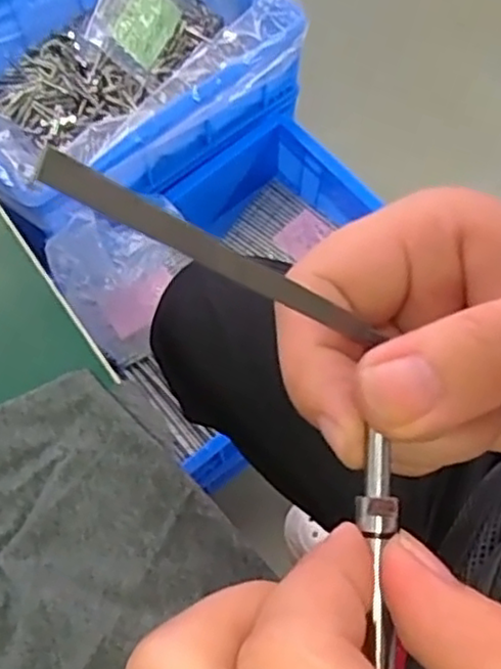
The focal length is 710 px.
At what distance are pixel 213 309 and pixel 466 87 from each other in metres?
0.954

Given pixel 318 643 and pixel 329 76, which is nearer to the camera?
pixel 318 643

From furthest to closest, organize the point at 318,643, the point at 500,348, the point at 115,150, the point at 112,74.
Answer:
1. the point at 112,74
2. the point at 115,150
3. the point at 500,348
4. the point at 318,643

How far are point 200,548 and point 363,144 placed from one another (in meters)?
1.137

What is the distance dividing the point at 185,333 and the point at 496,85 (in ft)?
3.194

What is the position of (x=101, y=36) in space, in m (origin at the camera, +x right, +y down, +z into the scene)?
(-0.176, -0.348, 0.876)

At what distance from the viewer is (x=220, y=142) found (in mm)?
918

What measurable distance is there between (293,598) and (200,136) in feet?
2.781

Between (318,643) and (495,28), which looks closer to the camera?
(318,643)

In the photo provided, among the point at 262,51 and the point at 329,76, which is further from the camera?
the point at 329,76

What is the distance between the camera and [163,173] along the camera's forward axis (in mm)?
902

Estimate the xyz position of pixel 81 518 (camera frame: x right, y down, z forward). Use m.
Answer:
(-0.056, 0.060, 0.226)

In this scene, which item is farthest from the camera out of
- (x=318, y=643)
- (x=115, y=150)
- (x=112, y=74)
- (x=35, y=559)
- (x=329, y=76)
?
(x=329, y=76)

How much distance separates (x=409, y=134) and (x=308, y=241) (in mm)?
437

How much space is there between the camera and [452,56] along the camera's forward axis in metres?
1.305

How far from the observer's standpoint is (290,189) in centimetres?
99.9

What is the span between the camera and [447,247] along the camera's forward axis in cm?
16.0

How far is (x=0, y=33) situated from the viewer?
2.946 ft

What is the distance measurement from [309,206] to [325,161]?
0.256 feet

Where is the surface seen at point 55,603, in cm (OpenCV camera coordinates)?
(-6.1, 8.4, 21.2)

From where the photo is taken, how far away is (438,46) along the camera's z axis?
1309mm

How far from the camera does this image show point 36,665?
0.672 feet

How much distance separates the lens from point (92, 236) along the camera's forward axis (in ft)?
2.371
